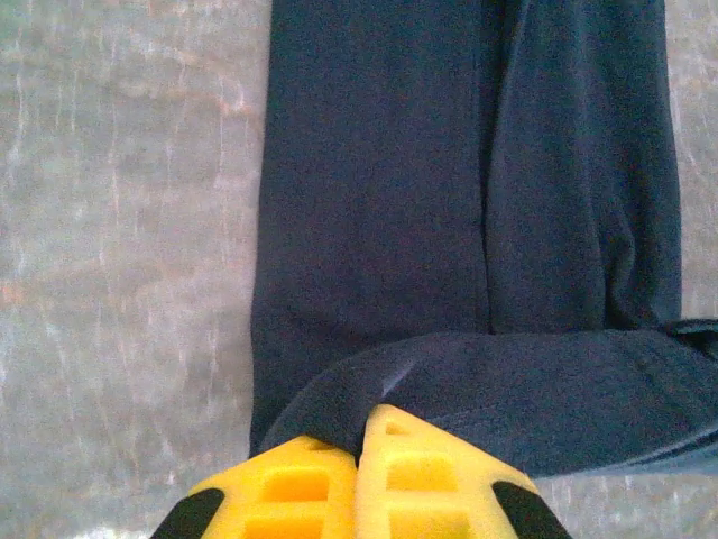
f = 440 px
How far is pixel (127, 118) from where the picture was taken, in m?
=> Looks like 0.194 meters.
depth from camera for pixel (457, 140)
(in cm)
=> 23.1 centimeters.
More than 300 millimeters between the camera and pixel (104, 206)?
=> no
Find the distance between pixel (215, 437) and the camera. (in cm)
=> The camera is 18.7 centimeters from pixel (215, 437).
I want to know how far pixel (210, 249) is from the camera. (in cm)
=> 19.7 centimeters or so.
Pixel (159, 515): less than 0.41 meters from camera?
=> yes
